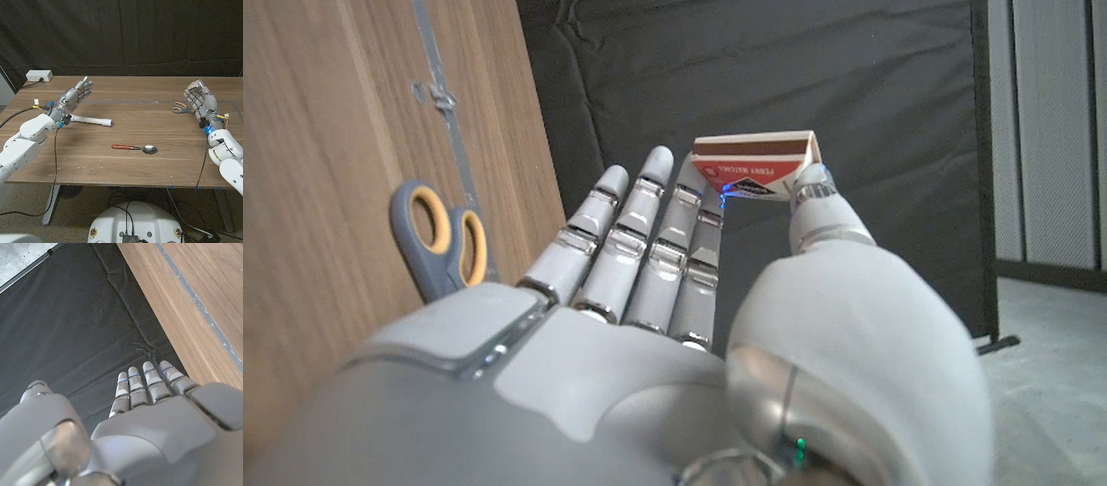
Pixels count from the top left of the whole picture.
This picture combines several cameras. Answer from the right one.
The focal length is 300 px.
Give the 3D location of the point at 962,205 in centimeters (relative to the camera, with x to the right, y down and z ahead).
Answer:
(59.6, -9.3, 63.5)

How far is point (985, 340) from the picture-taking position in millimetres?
696

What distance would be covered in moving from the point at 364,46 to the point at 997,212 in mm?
1794

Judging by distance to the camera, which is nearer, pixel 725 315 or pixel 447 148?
pixel 447 148

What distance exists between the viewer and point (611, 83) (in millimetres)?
523

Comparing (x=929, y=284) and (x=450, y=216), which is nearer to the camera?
(x=450, y=216)

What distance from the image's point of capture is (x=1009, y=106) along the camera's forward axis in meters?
1.106

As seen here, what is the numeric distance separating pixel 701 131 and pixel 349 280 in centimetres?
49.8

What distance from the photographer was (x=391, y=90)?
0.211 metres

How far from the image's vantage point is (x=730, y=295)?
1.987ft

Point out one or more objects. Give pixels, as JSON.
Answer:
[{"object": "matchbox", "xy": [754, 160]}]

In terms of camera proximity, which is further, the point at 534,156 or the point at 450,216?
the point at 534,156

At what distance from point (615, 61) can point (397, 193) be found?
43.0 centimetres

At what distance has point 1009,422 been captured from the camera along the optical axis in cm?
60.8

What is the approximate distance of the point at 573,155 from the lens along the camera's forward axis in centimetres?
53.3

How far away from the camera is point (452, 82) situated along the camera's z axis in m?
0.283

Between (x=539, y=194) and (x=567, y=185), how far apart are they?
10.5cm

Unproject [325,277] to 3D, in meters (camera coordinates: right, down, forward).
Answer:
(-0.175, 0.011, 0.147)
